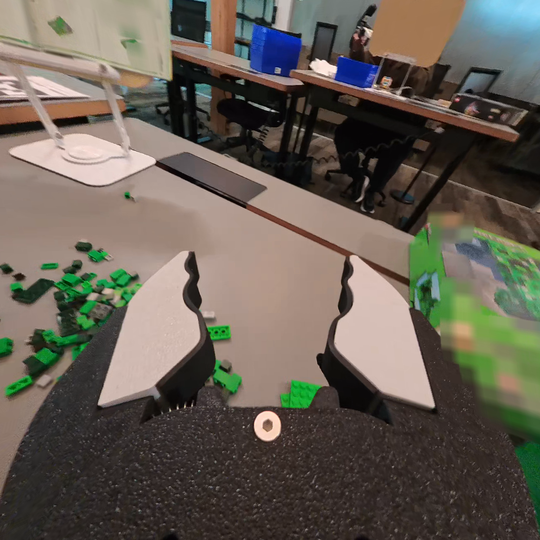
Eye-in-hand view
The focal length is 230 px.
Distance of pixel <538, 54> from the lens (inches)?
Approx. 85.8 inches.

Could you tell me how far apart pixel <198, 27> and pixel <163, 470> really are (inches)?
Approx. 144.3 inches.

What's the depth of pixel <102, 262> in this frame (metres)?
Approx. 0.307 metres.

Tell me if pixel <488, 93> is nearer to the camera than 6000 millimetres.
Yes.

